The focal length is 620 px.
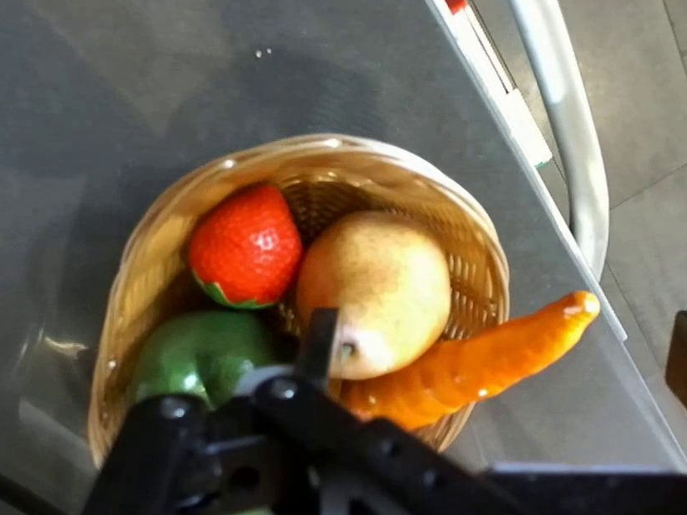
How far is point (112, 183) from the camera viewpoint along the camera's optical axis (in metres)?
0.264

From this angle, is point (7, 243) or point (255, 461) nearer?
point (255, 461)

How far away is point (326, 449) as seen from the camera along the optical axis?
0.093m

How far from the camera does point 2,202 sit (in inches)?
10.45

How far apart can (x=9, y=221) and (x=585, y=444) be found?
35.9cm

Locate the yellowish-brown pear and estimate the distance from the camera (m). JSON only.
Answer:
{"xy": [373, 281], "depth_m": 0.218}

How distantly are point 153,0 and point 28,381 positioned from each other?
200 millimetres

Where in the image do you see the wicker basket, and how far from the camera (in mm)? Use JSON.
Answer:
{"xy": [474, 281], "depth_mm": 249}

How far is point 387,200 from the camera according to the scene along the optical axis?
240 millimetres

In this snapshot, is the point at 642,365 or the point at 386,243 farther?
the point at 642,365

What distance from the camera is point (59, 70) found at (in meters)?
0.238

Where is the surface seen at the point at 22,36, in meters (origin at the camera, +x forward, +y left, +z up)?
(0.231, 0.113, 0.078)

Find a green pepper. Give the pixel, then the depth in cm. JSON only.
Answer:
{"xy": [201, 355], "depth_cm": 22.3}

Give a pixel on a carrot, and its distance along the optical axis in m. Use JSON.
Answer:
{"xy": [478, 364], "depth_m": 0.218}

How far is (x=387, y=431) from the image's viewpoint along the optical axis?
95mm

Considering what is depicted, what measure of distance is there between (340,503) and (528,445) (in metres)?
0.339

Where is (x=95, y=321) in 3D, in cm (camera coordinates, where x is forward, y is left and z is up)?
(30.3, 11.7, -3.1)

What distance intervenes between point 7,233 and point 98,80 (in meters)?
0.082

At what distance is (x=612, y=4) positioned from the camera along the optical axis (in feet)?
3.626

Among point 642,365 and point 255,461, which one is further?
point 642,365

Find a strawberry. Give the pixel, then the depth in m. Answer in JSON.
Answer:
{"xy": [248, 247], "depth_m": 0.224}

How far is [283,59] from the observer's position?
0.791 ft
